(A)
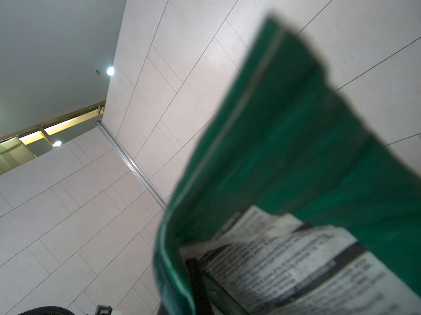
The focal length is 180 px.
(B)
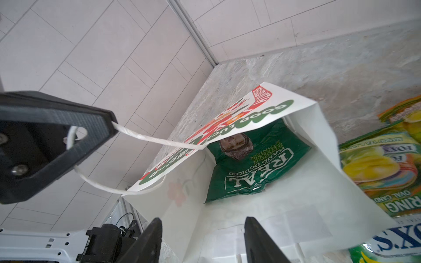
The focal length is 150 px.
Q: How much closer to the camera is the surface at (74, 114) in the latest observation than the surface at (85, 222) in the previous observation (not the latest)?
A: 55.9 cm
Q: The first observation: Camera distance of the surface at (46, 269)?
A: 52.4 cm
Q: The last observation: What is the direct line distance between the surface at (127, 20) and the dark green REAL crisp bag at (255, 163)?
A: 67.2 cm
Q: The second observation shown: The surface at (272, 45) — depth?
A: 52.0 cm
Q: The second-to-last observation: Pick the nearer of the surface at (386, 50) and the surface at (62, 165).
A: The surface at (386, 50)
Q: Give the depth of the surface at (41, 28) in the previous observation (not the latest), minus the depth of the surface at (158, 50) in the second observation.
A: 28.6 cm
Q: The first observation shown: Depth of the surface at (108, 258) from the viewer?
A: 65.1 cm
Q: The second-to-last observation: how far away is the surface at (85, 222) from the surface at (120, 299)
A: 32.1 cm
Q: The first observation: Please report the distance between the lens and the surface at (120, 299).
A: 62.2 cm
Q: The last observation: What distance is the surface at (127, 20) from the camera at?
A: 56.4 cm
